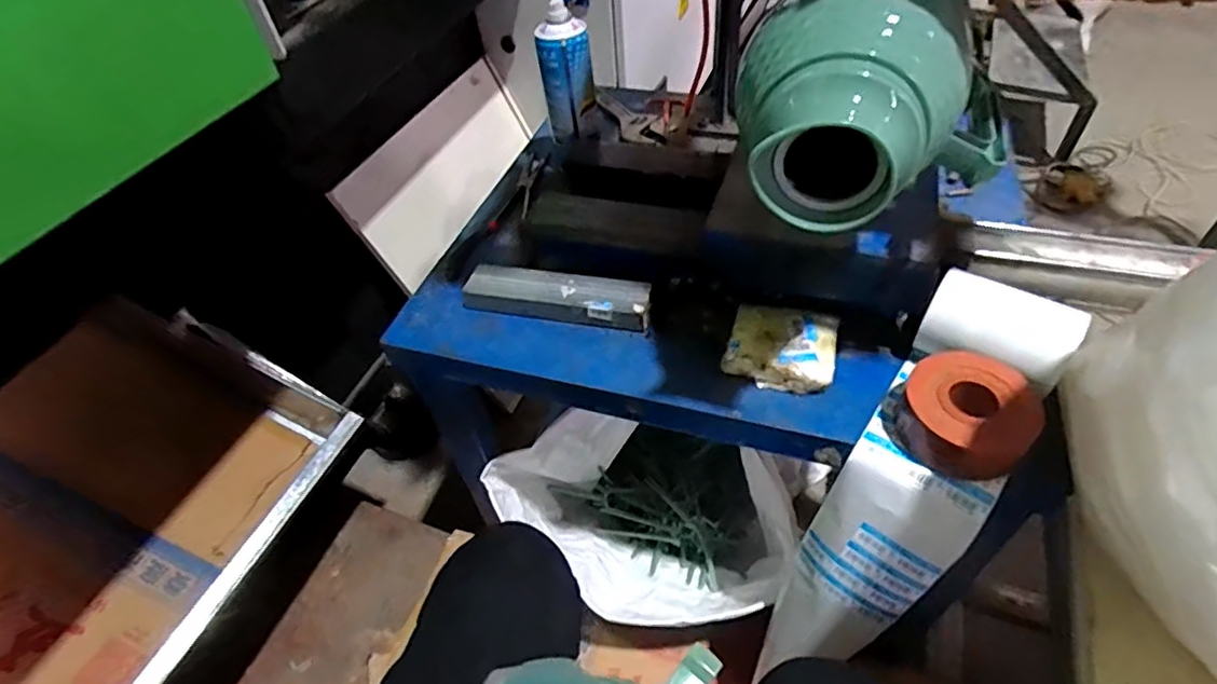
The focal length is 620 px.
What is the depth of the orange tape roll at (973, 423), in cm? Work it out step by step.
Edges: (909, 373), (1025, 455)
Real size ≈ 11.9 cm
Size in pixels = √((1025 - 909)² + (455 - 373)²) = 142 px
Depth = focal length × real size / size in pixels = 620 × 11.9 / 142 = 52.0 cm
